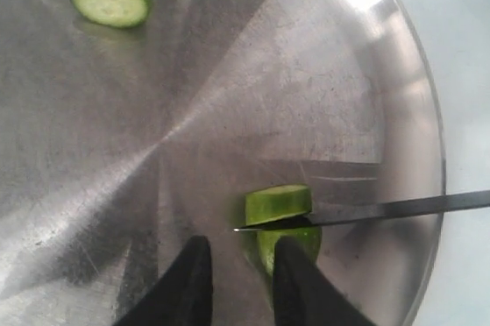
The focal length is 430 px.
Suppose someone nudged the knife at pixel x=470, y=199 farther from the gripper. In the camera's view, would it shift right or left?
Right
Suppose a haze effect is added that grows stronger toward the top of the picture; which of the knife at pixel x=470, y=199 or the vegetable at pixel x=108, y=2 looks hazier?
The vegetable
To set a block down between the vegetable at pixel x=108, y=2 and the knife at pixel x=470, y=199 in the image, which side of the vegetable at pixel x=108, y=2 should it go on, right or left?
Right
A lid slides in horizontally and hides the vegetable at pixel x=108, y=2 only after hiding the round slice at pixel x=271, y=203. From which side of the image does it enter: right or left?
Right
